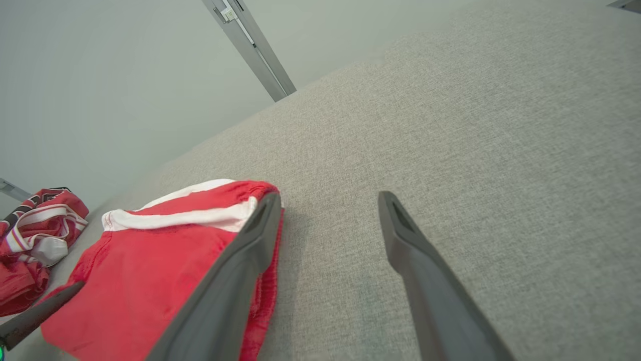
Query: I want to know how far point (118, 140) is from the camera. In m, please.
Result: About 0.640 m
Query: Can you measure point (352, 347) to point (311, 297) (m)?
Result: About 0.035 m
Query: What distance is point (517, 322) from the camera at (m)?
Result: About 0.099 m
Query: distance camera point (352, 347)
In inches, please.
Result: About 4.8 in
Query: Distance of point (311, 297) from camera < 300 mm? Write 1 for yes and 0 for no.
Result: 1
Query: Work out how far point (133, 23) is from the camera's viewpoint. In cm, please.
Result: About 47.7 cm
